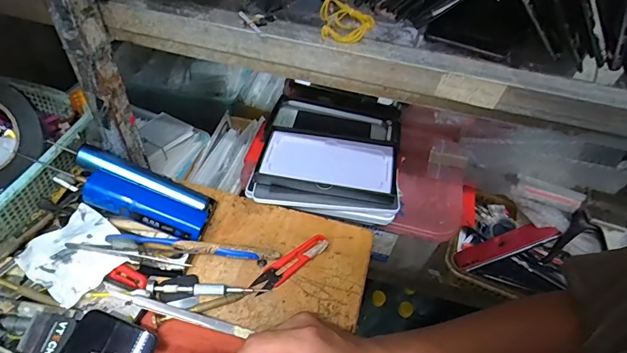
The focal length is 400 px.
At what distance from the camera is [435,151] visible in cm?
61.8

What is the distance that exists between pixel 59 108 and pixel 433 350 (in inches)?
20.62

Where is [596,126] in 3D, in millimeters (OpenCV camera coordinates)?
(218, -39, 318)

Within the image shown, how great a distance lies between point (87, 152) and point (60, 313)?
0.173 m

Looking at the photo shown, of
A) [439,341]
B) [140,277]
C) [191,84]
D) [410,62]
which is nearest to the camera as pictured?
[410,62]

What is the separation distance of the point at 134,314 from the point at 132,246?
6.9 cm

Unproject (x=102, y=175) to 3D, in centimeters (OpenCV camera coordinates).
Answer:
(-23.1, -0.1, 42.8)

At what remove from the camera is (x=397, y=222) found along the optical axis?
0.529 metres

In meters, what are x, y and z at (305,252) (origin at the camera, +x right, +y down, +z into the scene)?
(-0.010, 0.087, 0.455)

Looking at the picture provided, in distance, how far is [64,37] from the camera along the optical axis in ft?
1.157

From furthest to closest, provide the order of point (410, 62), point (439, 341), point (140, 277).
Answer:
point (140, 277), point (439, 341), point (410, 62)

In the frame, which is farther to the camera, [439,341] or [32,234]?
[32,234]

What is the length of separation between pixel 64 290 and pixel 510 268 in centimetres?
56.6

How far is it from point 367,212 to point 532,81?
0.235 metres

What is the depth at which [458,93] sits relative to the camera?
33.2 centimetres

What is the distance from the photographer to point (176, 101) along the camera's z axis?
30.39 inches

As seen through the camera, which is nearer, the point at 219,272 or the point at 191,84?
the point at 219,272

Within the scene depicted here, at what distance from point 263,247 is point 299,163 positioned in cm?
12.1

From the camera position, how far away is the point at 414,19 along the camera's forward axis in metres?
0.350

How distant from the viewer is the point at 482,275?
57.6cm

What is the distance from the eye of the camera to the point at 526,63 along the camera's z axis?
336 millimetres

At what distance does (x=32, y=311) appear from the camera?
370 millimetres

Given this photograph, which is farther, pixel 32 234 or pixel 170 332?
pixel 32 234
